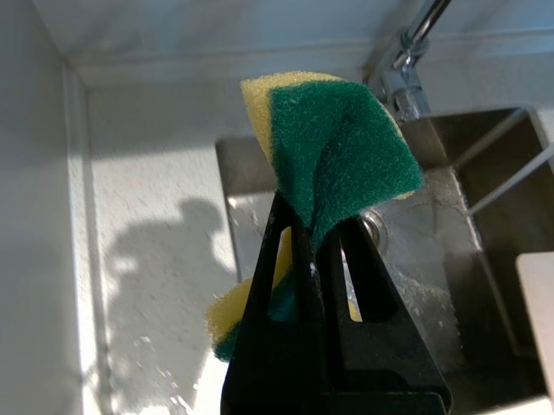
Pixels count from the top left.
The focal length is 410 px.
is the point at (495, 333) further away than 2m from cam no
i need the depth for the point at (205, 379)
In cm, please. around 46.4cm
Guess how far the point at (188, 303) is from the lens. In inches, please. around 19.2in
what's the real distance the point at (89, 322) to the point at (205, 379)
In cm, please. around 14.2cm
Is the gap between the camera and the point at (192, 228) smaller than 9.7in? no
